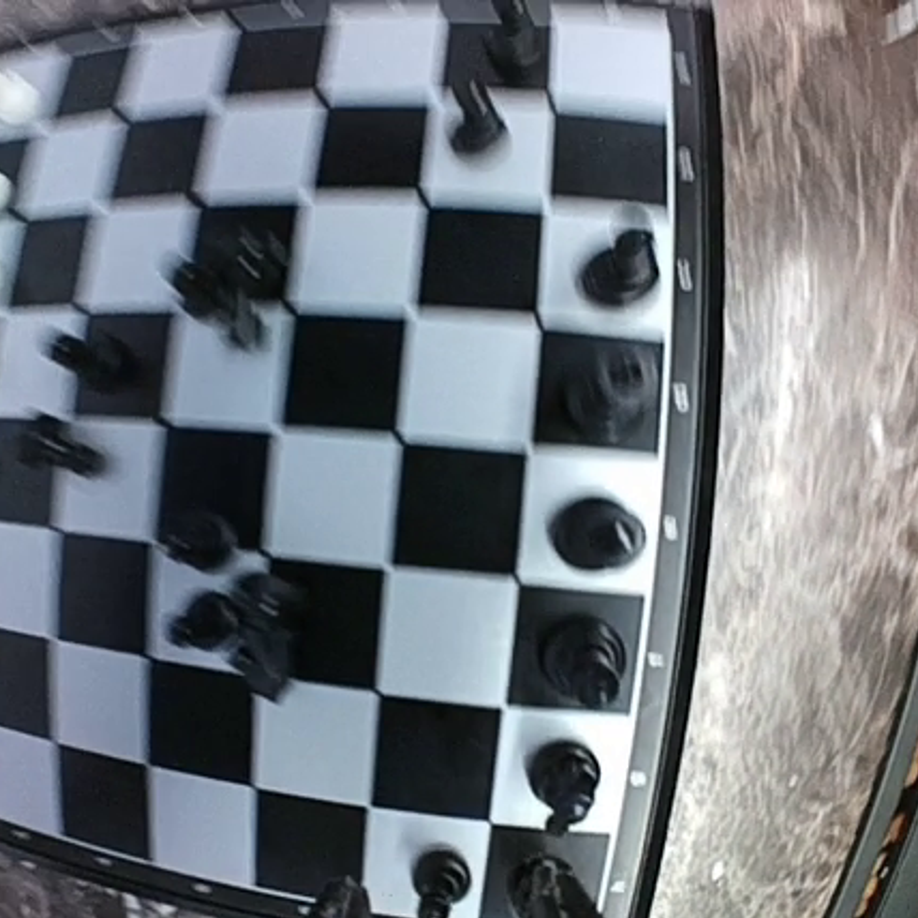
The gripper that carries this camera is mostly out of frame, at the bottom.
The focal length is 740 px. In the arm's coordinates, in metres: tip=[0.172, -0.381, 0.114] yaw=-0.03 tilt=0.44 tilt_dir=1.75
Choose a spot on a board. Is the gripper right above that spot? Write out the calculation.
Board: at (389, 455)
Going straight down, the gripper lands at: (481, 741)
Gap right in the image ≈ -0.021 m
Gap up in the image ≈ 0.071 m
Image right, in the arm's axes = (cos(yaw), sin(yaw)) = (cos(-0.03), sin(-0.03)) = (1.000, -0.030)
Image up, in the arm's axes = (-sin(yaw), cos(yaw)) = (0.030, 1.000)
Move = gap right × image right + gap up × image up = -0.021 × (1.000, -0.030) + 0.071 × (0.030, 1.000) = (-0.019, 0.072) m
Goal = tip + move = (0.172, -0.381) + (-0.019, 0.072) = (0.153, -0.309) m
Distance to move = √((-0.019)² + 0.072²) = 0.074 m
Lined up (within 0.02 m)? 0.074 ≥ 0.02, so no
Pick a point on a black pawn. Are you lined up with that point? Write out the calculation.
Black pawn: at (440, 869)
Going straight down, the gripper lands at: (481, 741)
Gap right in the image ≈ -0.011 m
Gap up in the image ≈ -0.034 m
Image right, in the arm's axes = (cos(yaw), sin(yaw)) = (cos(-0.03), sin(-0.03)) = (1.000, -0.030)
Image up, in the arm's axes = (-sin(yaw), cos(yaw)) = (0.030, 1.000)
Move = gap right × image right + gap up × image up = -0.011 × (1.000, -0.030) + (-0.034) × (0.030, 1.000) = (-0.012, -0.034) m
Goal = tip + move = (0.172, -0.381) + (-0.012, -0.034) = (0.160, -0.415) m
Distance to move = √((-0.012)² + (-0.034)²) = 0.036 m
Lined up (within 0.02 m)? 0.036 ≥ 0.02, so no
